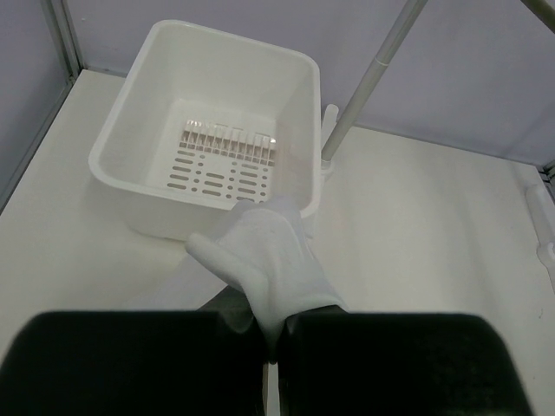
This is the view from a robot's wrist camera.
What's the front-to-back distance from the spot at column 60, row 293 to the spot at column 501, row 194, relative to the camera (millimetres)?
roughly 329 mm
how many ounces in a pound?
16 ounces
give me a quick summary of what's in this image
A dark gripper is holding a piece of white cloth in front of a white plastic basket on a pale surface, with a light-coloured pole behind.
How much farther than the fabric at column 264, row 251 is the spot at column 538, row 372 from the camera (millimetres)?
roughly 427 mm
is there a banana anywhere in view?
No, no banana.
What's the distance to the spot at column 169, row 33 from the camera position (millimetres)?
roughly 552 mm
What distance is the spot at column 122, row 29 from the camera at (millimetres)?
roughly 628 mm
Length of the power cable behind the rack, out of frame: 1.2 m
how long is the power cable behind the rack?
The power cable behind the rack is 1.2 m long.
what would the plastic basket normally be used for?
It's normally used to hold or carry things, such as laundry.
